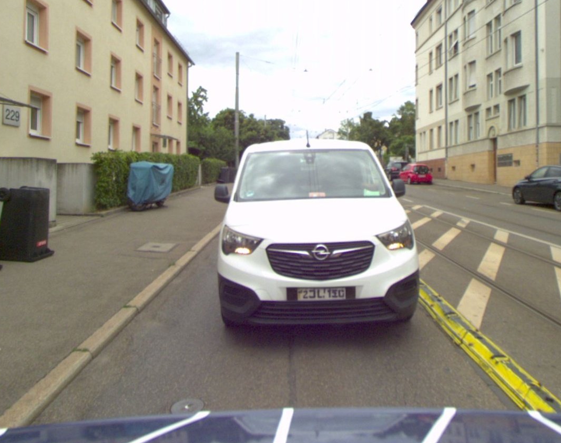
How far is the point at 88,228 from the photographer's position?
423 inches

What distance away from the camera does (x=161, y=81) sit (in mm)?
26349

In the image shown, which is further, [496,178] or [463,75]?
[463,75]

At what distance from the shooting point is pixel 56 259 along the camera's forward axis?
769cm

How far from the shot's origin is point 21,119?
1294 cm

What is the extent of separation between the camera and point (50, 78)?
14287 millimetres

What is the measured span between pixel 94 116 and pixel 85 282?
12.9m

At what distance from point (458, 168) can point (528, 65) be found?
11.5 m

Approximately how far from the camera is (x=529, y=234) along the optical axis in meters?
10.8

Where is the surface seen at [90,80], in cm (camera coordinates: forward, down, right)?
(1715, -521, -690)

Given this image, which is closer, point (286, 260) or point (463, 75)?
point (286, 260)

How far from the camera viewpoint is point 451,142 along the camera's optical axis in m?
35.3

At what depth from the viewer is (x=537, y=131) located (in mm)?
22649

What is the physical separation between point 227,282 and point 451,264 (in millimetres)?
4884

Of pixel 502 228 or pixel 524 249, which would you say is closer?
pixel 524 249

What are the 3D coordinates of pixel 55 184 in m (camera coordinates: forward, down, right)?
(11.52, -0.93, -5.34)

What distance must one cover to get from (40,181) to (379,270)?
302 inches

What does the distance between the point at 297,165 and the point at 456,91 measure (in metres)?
32.7

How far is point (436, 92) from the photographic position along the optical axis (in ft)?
126

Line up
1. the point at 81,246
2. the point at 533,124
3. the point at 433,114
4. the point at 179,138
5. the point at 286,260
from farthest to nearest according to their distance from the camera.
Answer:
the point at 433,114, the point at 179,138, the point at 533,124, the point at 81,246, the point at 286,260

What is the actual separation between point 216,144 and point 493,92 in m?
21.3

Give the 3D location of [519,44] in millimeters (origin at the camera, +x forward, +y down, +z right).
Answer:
(23848, -9230, 12514)

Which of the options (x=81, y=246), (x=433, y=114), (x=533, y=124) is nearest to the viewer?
(x=81, y=246)
